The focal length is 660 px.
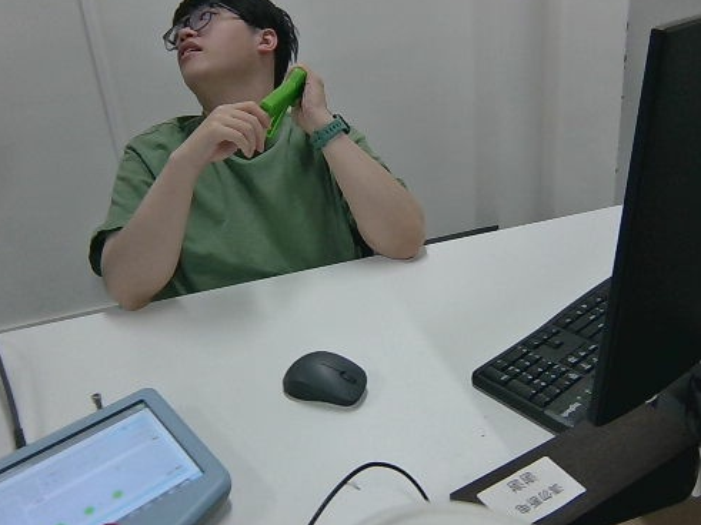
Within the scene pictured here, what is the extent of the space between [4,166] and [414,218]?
1543 mm

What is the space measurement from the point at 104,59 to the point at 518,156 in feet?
4.448

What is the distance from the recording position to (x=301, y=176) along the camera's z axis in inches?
45.66

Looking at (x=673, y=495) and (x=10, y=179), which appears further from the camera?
(x=10, y=179)

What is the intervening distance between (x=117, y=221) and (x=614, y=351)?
32.35 inches

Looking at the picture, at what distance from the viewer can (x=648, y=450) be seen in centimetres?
59.2

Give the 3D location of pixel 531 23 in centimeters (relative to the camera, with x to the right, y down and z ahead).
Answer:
(56.1, -74.1, 198.7)

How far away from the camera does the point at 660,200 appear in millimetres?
442

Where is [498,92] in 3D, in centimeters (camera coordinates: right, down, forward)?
(50.1, -57.7, 218.4)

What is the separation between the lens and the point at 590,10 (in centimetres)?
179.1

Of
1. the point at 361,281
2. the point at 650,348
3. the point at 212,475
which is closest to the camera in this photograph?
the point at 650,348

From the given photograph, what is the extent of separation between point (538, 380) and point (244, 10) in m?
0.808

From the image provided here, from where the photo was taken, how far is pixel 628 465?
57.8 centimetres

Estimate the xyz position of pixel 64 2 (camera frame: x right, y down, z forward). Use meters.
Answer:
(-0.827, -0.756, 1.917)

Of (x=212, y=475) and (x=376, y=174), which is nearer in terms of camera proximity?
(x=212, y=475)

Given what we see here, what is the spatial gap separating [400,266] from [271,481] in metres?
0.475

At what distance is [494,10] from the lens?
86.01 inches

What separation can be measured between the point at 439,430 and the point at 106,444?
14.29 inches

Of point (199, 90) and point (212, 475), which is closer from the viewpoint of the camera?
point (212, 475)

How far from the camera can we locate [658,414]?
62.9 centimetres

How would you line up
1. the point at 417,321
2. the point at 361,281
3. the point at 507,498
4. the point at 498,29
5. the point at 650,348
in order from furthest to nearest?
1. the point at 498,29
2. the point at 361,281
3. the point at 417,321
4. the point at 507,498
5. the point at 650,348

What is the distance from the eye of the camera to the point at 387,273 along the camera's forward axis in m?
1.075

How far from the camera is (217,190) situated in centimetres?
113.6
